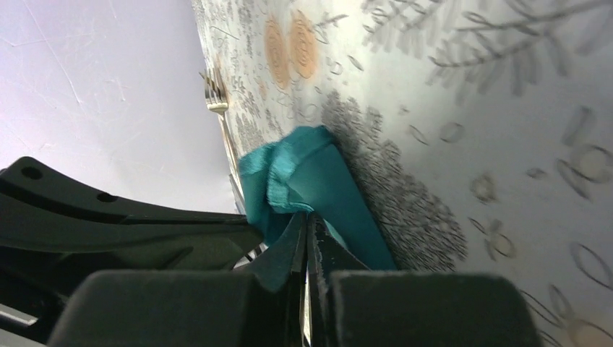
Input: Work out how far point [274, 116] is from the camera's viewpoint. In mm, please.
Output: 224
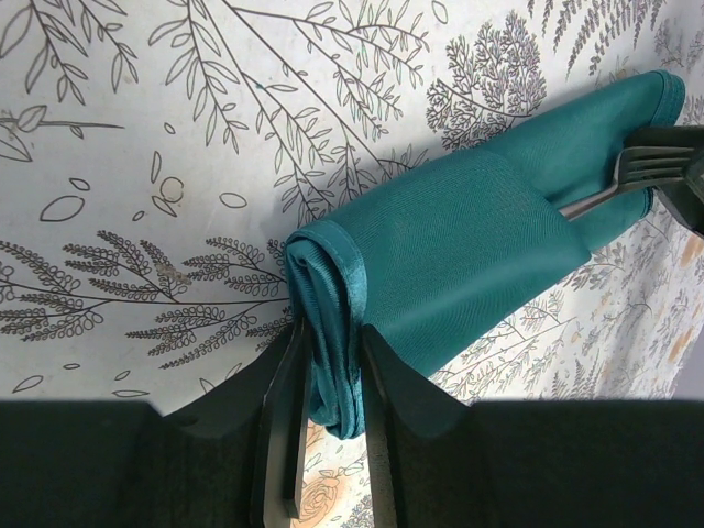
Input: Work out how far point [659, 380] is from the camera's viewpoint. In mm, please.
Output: 587
